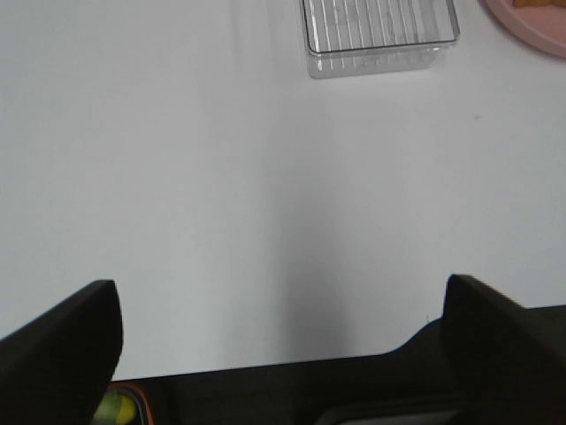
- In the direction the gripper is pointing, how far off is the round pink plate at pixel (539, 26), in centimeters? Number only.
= 35.5
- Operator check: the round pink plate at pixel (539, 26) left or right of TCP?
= right
